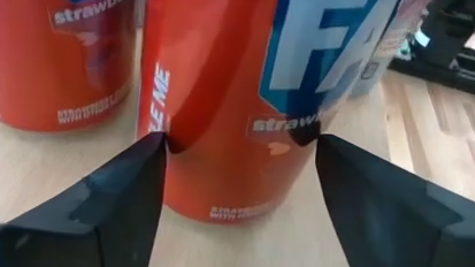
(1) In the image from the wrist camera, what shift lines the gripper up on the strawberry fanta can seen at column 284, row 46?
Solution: It needs 0.2in right and 1.5in up.
